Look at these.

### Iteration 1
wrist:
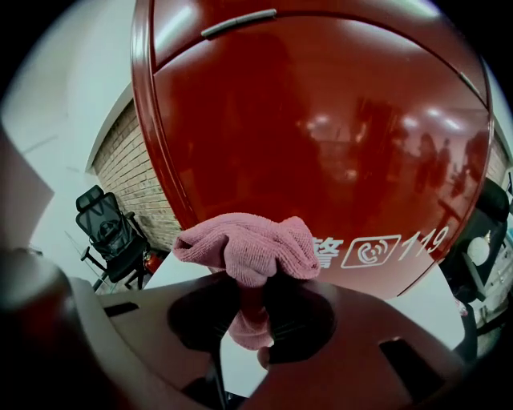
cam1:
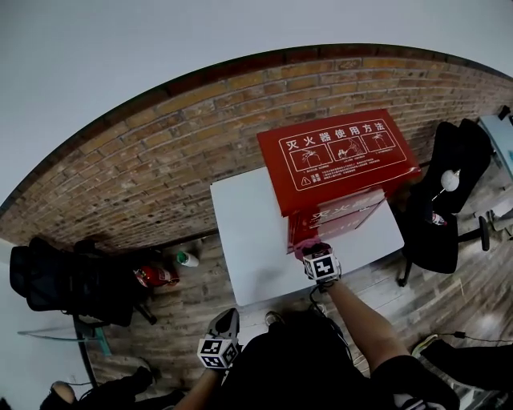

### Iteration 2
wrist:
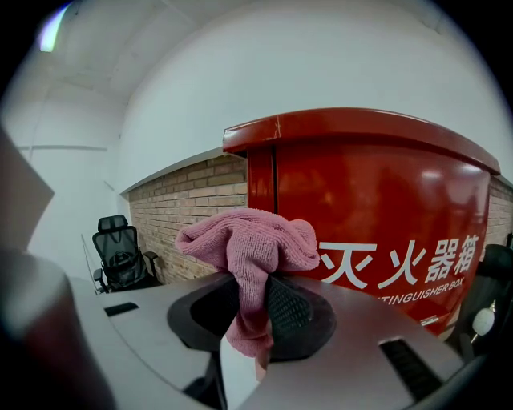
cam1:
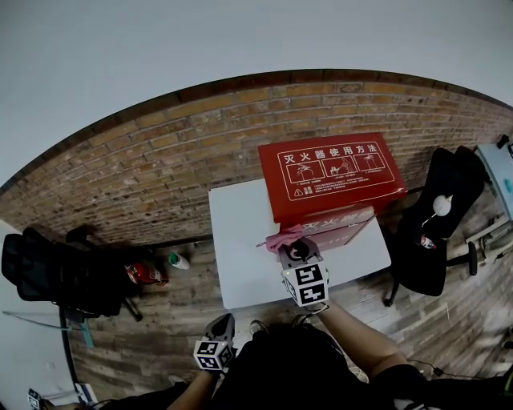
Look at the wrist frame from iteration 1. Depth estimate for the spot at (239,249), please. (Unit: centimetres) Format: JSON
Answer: {"answer_cm": 7.3}
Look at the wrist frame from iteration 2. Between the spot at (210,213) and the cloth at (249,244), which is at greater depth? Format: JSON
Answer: {"answer": "spot at (210,213)"}
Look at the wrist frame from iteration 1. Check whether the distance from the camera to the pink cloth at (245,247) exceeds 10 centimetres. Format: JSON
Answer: {"answer": false}
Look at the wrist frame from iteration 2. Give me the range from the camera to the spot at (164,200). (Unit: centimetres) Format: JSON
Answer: {"answer_cm": 86.8}
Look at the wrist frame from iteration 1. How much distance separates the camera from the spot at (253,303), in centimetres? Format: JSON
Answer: {"answer_cm": 8.3}
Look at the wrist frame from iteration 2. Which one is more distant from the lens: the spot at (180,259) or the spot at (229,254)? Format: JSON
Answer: {"answer": "spot at (180,259)"}
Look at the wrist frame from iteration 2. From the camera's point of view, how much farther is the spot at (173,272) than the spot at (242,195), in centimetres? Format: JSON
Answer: {"answer_cm": 36.4}
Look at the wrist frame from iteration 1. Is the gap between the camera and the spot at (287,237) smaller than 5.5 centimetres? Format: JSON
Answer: {"answer": false}
